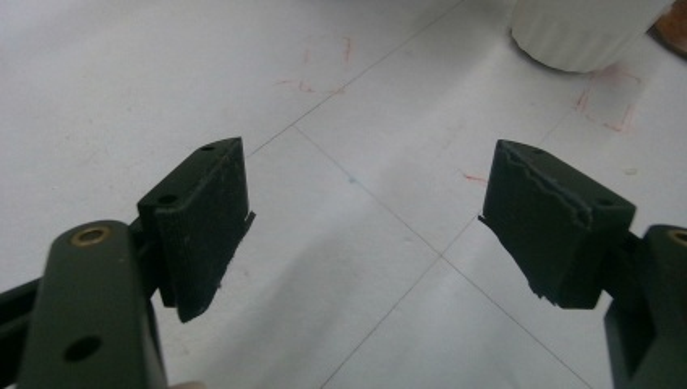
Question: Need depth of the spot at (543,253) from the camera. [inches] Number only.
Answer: 3.3

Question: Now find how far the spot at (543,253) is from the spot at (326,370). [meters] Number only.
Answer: 0.082

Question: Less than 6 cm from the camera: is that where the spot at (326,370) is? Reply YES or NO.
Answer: NO

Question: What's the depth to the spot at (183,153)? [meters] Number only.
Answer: 0.163

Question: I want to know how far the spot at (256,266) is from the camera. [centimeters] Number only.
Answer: 13.9

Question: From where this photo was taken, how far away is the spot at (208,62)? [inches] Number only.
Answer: 7.5

